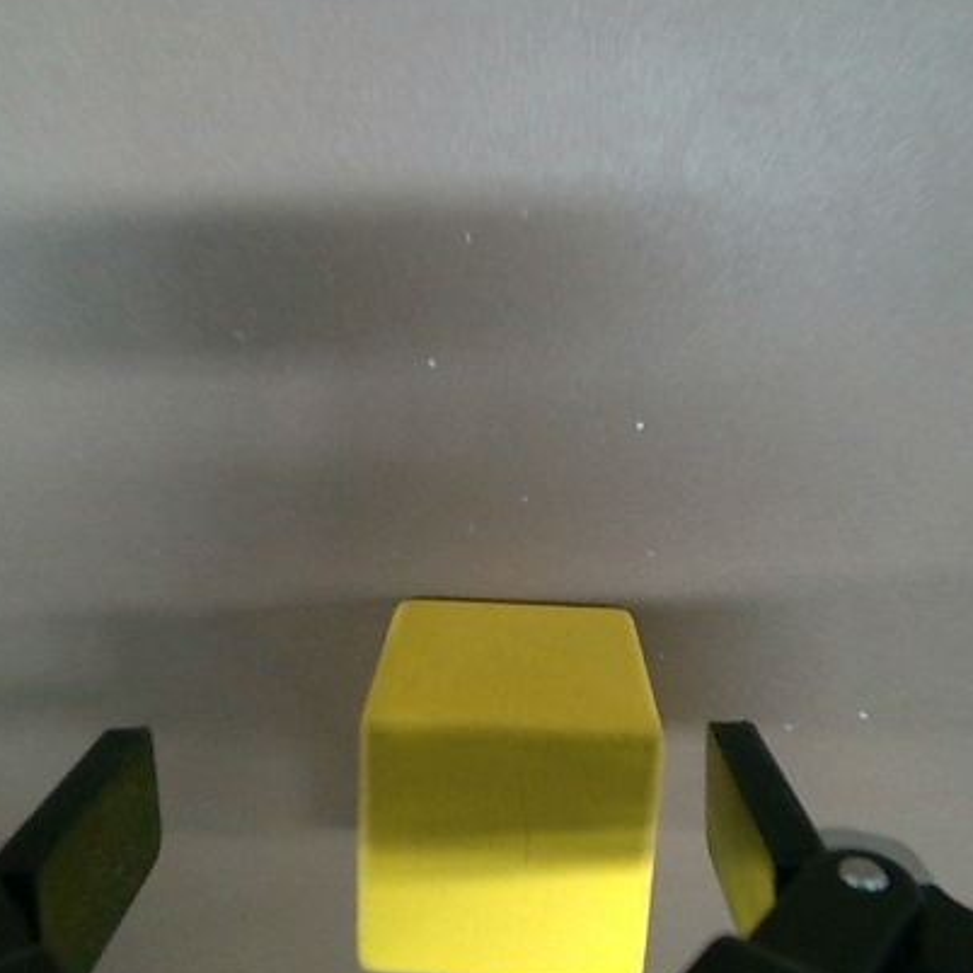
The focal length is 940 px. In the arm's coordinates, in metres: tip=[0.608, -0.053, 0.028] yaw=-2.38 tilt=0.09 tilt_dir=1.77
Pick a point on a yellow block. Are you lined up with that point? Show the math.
Yellow block: at (509, 780)
Where the gripper would land: (433, 748)
Offset right in the picture ≈ 0.013 m
Offset up in the picture ≈ 0.000 m
Picture right, in the arm's axes = (cos(yaw), sin(yaw)) = (cos(-2.38), sin(-2.38)) = (-0.724, -0.690)
Picture up, in the arm's axes = (-sin(yaw), cos(yaw)) = (0.690, -0.724)
Move = offset right × picture right + offset up × picture up = 0.013 × (-0.724, -0.690) + 0.000 × (0.690, -0.724) = (-0.009, -0.009) m
Target = tip + move = (0.608, -0.053) + (-0.009, -0.009) = (0.599, -0.062) m
Length of the move = √((-0.009)² + (-0.009)²) = 0.013 m
Lined up (within 0.02 m)? 0.013 < 0.02, so yes
